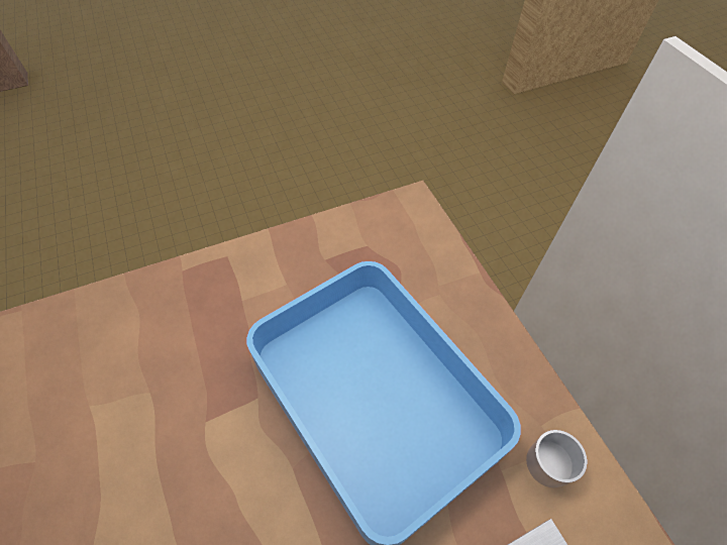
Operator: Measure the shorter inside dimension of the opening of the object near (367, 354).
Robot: approx. 5.9 inches
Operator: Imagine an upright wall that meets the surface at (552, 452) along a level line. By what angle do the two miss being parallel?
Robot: approx. 90 deg
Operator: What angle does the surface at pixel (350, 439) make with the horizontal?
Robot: approx. 0 deg
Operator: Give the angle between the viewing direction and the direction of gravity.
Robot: approx. 34 deg
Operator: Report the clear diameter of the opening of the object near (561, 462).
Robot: approx. 1.5 inches
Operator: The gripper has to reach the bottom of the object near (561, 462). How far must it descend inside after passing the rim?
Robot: approx. 1.0 inches
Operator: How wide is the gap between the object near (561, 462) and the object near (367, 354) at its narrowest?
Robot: approx. 0.7 inches
